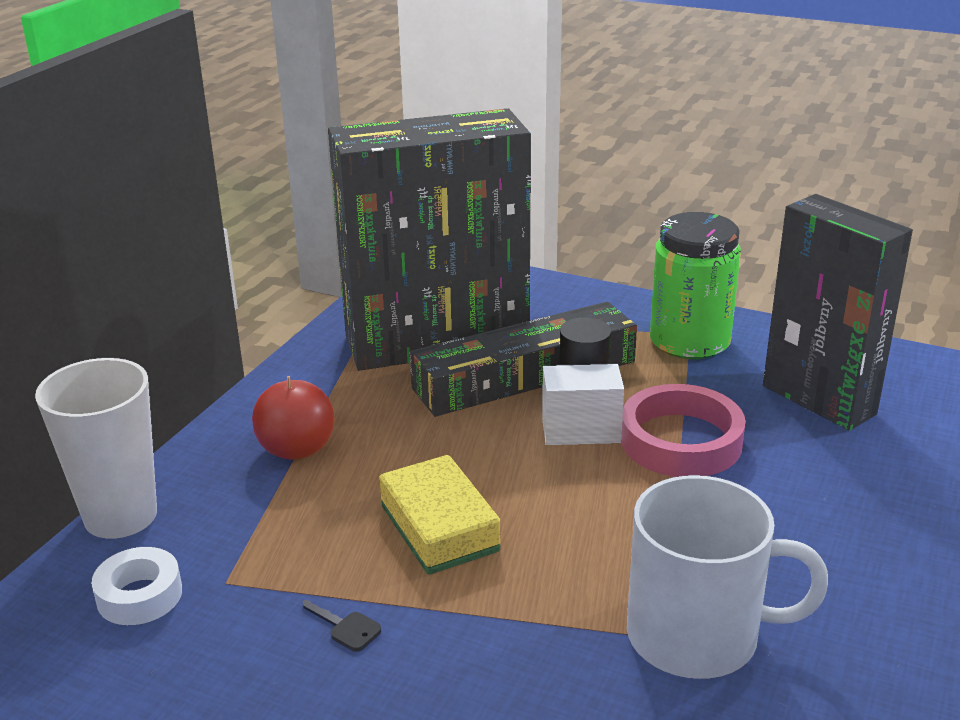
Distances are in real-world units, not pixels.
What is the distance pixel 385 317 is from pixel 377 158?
0.146 m

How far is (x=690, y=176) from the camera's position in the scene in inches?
142.61

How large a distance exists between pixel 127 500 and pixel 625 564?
1.166 feet

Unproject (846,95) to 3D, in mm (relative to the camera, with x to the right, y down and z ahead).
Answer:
(1321, -953, 4242)

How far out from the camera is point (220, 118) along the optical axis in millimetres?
4136

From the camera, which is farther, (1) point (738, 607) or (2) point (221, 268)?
(2) point (221, 268)

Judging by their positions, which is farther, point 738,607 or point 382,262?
point 382,262

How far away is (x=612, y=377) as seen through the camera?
36.71 inches

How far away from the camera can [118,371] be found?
33.44 inches

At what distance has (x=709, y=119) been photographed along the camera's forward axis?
4.051m

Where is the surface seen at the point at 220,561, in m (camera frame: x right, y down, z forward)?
(-0.183, 0.142, 0.831)

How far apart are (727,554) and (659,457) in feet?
0.472

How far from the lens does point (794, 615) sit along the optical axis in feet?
2.412

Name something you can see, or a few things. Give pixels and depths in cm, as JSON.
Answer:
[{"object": "sponge", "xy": [440, 514], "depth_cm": 82.3}]

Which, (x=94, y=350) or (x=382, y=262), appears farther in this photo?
(x=94, y=350)

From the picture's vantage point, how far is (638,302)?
3.763 feet

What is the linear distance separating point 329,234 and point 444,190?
1.953 metres

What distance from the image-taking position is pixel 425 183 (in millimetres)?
971
